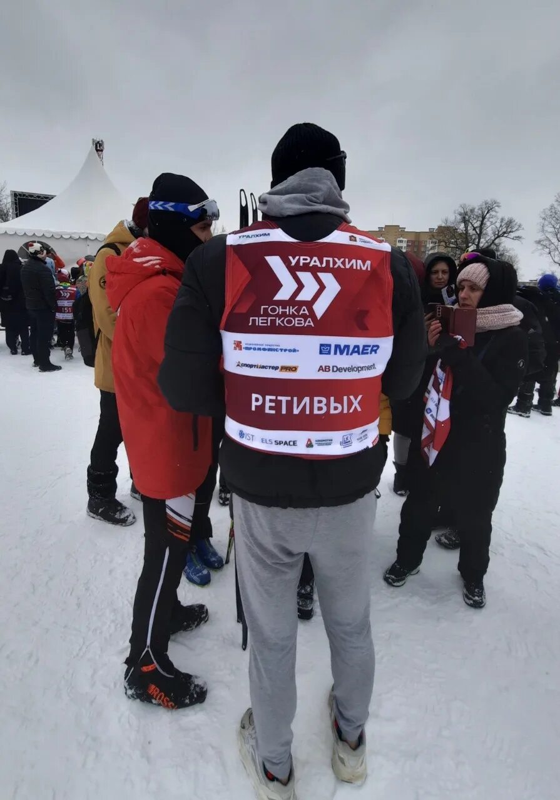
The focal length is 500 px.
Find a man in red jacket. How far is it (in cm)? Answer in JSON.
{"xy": [157, 433], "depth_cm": 162.7}
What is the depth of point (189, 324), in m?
1.261
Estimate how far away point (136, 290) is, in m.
1.606
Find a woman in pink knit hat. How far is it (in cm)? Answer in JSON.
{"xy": [465, 426], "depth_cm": 215.1}
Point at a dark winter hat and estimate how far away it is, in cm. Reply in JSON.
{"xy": [174, 220], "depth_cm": 176.0}
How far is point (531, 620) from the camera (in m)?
2.193
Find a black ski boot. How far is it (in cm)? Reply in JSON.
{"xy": [162, 685], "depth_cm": 172.0}
